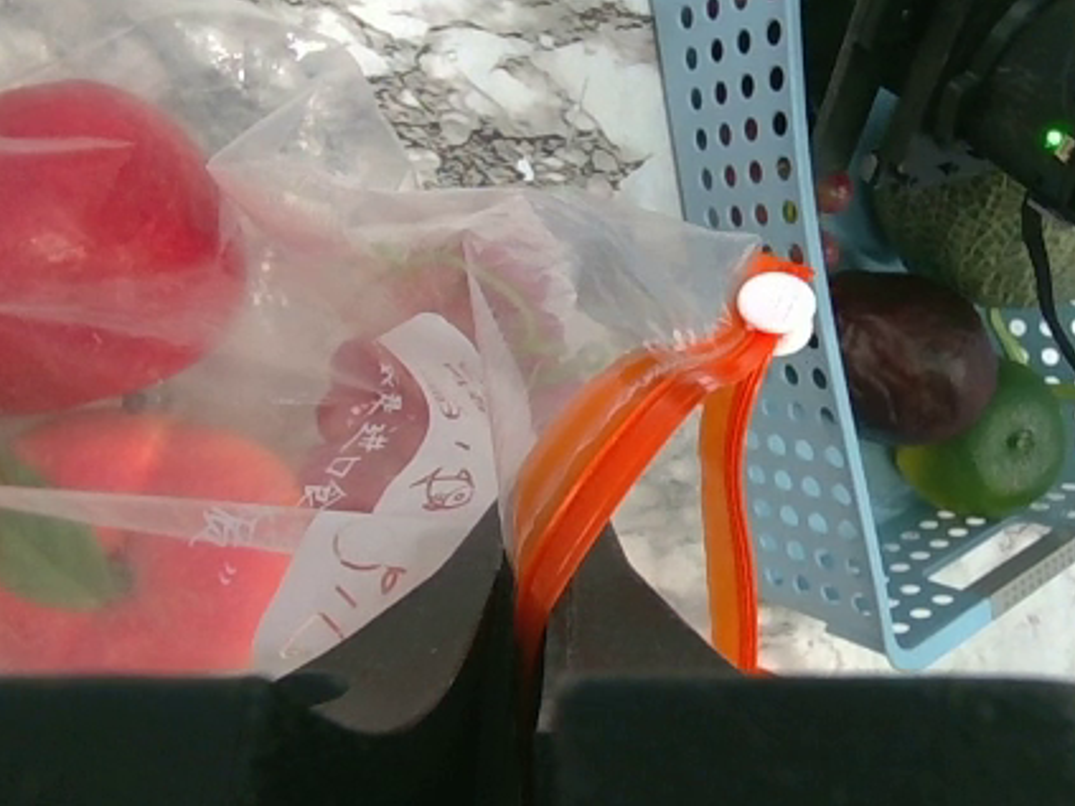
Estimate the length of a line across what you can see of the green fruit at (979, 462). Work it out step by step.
Real size ~ 7.0 cm
Opposite edges: (931, 504), (1057, 397)
Size in the image = sqrt((1057 - 931)**2 + (504 - 397)**2) = 165 px
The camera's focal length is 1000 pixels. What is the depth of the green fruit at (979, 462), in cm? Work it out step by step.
Distance = focal length * real size / size in the image = 1000 * 7.0 / 165 = 42.4 cm
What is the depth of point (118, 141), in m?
0.24
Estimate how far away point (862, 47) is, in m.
0.30
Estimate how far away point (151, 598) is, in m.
0.25
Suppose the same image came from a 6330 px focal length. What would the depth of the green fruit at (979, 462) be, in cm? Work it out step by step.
Distance = focal length * real size / size in the image = 6330 * 7.0 / 165 = 268.5 cm
